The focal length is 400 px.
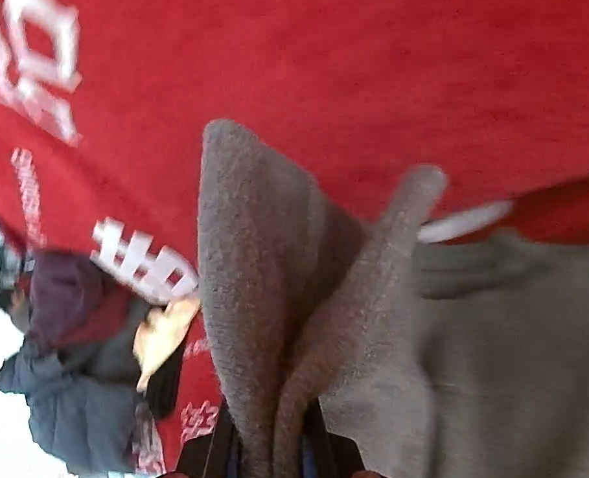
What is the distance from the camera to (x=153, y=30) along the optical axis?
7.03 inches

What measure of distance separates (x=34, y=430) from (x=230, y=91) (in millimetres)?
1019

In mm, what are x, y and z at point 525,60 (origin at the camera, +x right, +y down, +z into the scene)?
(89, -73, 125)

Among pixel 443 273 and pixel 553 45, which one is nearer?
pixel 553 45

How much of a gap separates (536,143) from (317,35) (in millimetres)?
115

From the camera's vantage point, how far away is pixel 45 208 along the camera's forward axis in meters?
0.608

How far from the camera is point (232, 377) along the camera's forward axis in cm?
10.1

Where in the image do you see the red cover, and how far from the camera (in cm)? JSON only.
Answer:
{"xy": [341, 6], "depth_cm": 13.8}

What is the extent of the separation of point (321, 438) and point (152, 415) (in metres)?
0.896

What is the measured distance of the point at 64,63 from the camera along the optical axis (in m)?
0.220

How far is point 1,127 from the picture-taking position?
38.4 cm

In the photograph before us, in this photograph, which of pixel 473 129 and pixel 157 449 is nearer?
pixel 473 129

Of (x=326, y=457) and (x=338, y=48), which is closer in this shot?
(x=326, y=457)

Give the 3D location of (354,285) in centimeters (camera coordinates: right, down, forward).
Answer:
(1.9, 1.5, 12.6)

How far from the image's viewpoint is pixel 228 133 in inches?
4.55

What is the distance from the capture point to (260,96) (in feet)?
0.670

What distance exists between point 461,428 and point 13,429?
3121 mm

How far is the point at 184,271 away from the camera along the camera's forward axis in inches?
25.62

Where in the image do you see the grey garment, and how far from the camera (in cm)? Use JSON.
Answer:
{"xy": [568, 401], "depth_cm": 13.2}
